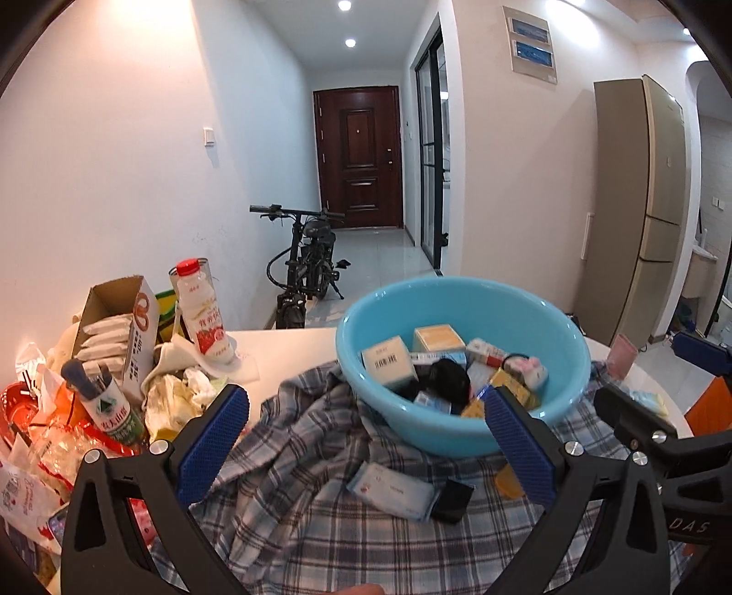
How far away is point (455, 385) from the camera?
0.292 meters

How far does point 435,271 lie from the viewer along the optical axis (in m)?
2.620

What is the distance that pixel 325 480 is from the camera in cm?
25.5

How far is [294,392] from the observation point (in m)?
0.360

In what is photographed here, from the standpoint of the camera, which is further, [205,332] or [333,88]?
[333,88]

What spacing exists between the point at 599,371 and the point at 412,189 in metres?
3.299

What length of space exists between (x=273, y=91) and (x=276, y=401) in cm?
236.1

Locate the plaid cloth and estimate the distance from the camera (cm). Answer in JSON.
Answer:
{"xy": [293, 457], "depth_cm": 25.1}

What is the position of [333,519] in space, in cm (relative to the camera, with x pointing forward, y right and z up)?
(22.4, -3.1, -21.6)

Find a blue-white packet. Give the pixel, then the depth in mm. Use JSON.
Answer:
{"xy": [389, 489], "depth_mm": 236}

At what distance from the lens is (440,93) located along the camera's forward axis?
71.19 inches

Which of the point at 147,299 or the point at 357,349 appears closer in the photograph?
the point at 357,349

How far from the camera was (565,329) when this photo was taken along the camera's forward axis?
29.1 cm

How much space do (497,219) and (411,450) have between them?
1475mm

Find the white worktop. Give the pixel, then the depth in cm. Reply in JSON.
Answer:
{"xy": [283, 348], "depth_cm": 49.4}

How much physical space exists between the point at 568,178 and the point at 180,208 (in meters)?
2.023

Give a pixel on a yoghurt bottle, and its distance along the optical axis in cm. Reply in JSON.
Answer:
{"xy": [203, 316], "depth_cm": 39.3}

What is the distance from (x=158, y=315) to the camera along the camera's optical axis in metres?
0.428

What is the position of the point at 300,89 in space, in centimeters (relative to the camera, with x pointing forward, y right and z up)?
(246.1, -73.3, 248.5)

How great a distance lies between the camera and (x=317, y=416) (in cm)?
30.7

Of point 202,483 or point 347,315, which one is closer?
point 202,483
